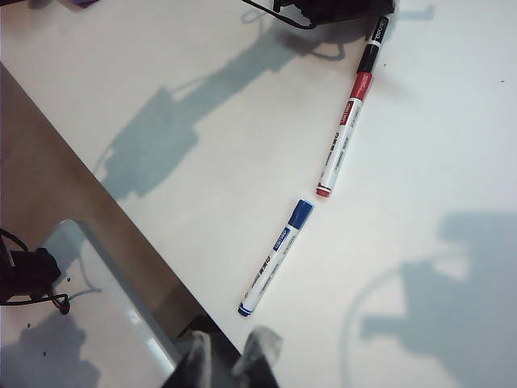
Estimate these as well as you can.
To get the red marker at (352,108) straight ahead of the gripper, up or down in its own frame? down
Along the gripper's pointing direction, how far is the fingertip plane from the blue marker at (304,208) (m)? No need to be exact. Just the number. 0.27
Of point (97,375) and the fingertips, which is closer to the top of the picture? the fingertips
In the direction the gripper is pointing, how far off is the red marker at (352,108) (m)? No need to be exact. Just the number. 0.33
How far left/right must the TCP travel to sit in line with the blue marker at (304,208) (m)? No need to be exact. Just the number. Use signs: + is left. -0.05
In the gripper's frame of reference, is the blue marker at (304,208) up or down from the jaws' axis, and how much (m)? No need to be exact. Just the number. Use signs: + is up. -0.14
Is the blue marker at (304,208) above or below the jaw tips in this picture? above
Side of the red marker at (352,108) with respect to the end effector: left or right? right
